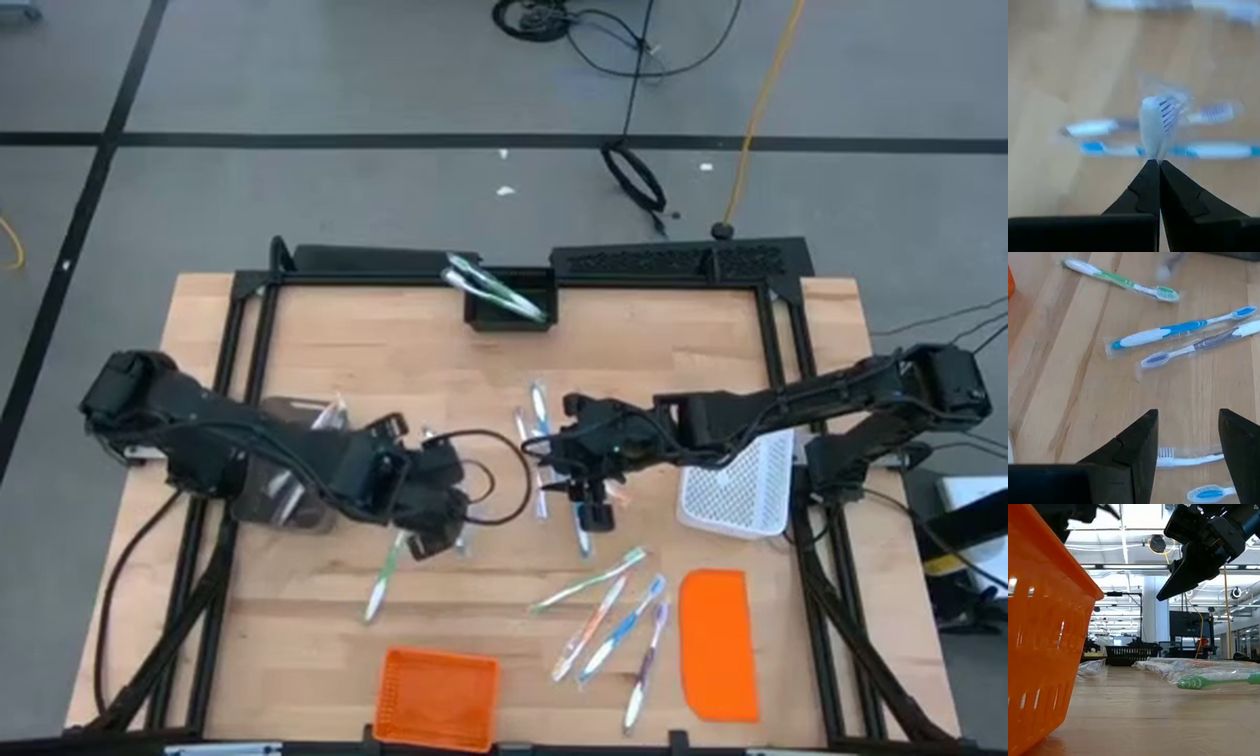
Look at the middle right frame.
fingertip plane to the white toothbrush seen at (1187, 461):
7.3 cm
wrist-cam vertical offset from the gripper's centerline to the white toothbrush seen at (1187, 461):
Down: 9.0 cm
